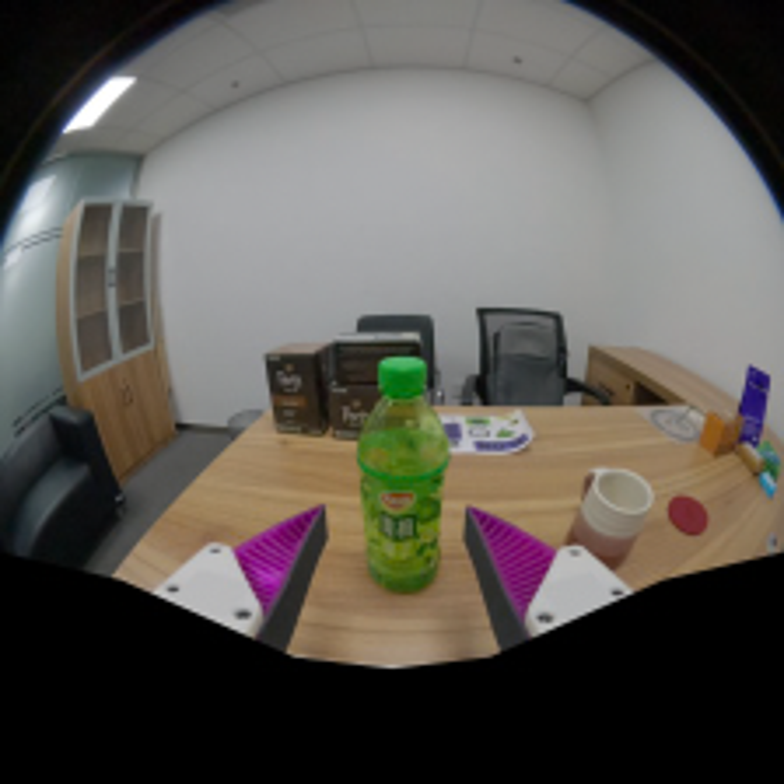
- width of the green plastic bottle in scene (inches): 2
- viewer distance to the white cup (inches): 7
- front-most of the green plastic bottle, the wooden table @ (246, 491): green plastic bottle
